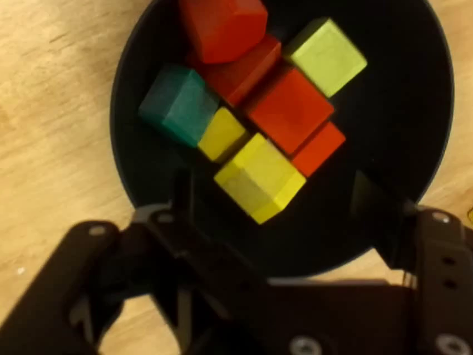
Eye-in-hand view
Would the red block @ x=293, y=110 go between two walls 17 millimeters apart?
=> No.
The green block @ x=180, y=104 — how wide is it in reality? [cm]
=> 3.8 centimeters.
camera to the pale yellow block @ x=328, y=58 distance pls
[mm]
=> 216 millimeters.
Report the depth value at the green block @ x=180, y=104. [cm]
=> 21.6 centimeters.
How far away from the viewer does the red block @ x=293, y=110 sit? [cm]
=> 22.5 centimeters.
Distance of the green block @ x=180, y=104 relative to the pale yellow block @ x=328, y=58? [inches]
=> 3.2 inches.
